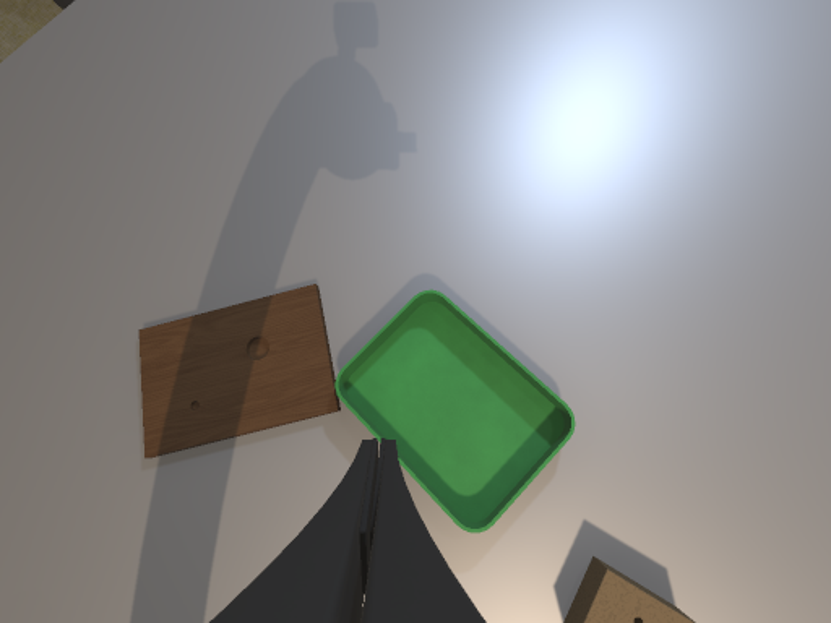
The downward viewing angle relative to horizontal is 73°.
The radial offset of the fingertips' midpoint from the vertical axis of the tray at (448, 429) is 3.5 cm.
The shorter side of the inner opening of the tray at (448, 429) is 12.3 cm.
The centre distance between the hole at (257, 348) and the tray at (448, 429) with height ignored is 19.0 cm.
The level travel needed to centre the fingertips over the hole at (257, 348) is 19.2 cm.
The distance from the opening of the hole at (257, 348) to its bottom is 0.7 cm.
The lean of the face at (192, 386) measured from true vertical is 90°.
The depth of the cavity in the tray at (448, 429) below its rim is 2.7 cm.
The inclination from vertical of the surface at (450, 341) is 90°.
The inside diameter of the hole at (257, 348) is 2.3 cm.
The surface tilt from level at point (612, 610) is 0°.
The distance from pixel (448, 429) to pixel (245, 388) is 19.1 cm.
